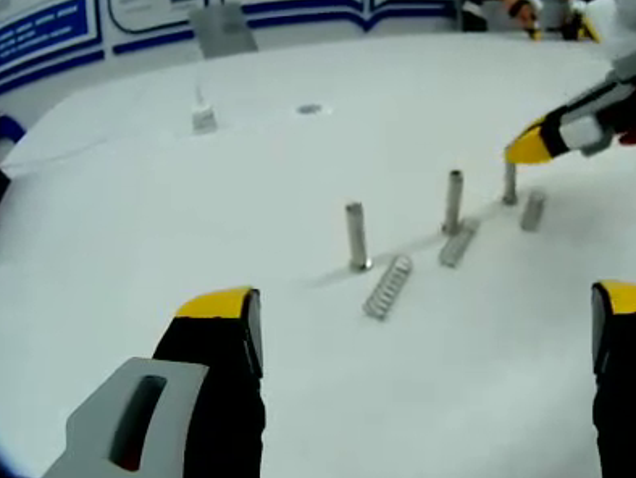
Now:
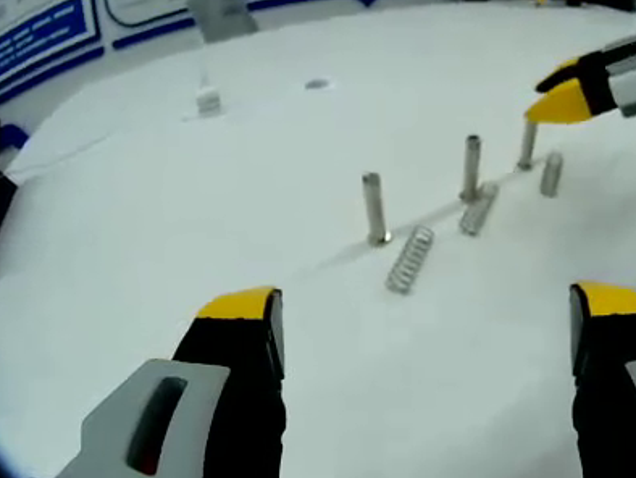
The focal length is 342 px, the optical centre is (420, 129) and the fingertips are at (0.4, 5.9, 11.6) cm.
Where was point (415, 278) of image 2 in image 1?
[393, 305]
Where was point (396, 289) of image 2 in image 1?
[374, 315]
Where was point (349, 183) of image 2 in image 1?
[332, 209]
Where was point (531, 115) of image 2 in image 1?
[507, 155]
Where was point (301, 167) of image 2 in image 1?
[288, 190]
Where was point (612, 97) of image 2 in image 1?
[564, 142]
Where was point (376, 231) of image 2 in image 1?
[357, 258]
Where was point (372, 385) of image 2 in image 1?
[346, 402]
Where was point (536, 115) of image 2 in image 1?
[511, 155]
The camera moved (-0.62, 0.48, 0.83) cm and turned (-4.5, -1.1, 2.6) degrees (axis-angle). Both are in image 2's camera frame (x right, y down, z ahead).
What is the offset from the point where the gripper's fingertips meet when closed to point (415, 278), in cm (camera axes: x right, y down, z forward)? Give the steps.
In image 1: (393, 305)
Lens distortion: too large to triangulate
Depth by eye ≈ 21.2 cm
Right of the camera ≈ -0.3 cm
Down from the camera ≈ 9.9 cm
From the fingertips = (right, down, depth) - fingertips = (-0.3, 9.9, 21.2) - (0.4, 5.9, 11.6) = (-0.7, 4.0, 9.6) cm
If I closed now, would that point be between the fingertips? no
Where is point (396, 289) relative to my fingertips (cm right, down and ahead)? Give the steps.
In image 1: (374, 315)
Lens distortion: too large to triangulate
Depth by eye ≈ 20.2 cm
Right of the camera ≈ -1.5 cm
Down from the camera ≈ 10.3 cm
From the fingertips = (right, down, depth) - fingertips = (-1.5, 10.3, 20.2) - (0.4, 5.9, 11.6) = (-1.9, 4.4, 8.6) cm
If I closed now, would that point be between the fingertips? no
